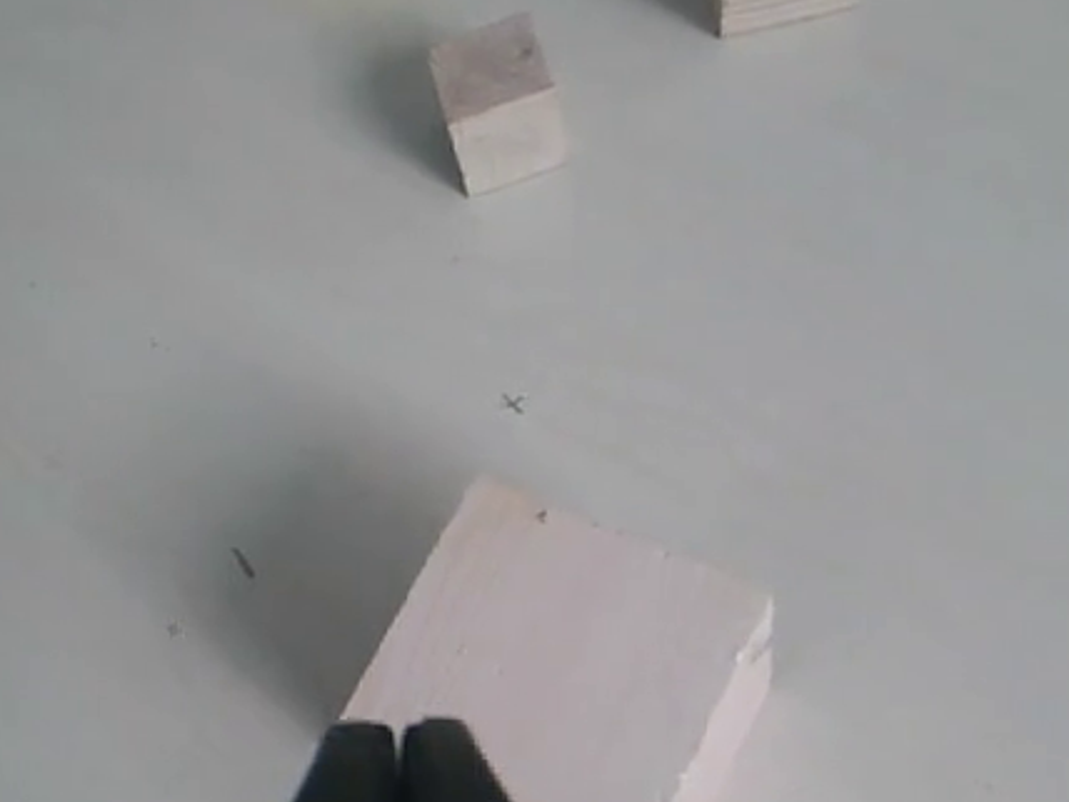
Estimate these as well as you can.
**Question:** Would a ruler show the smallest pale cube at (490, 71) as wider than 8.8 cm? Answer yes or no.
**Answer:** no

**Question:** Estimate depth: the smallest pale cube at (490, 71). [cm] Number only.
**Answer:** 43.3

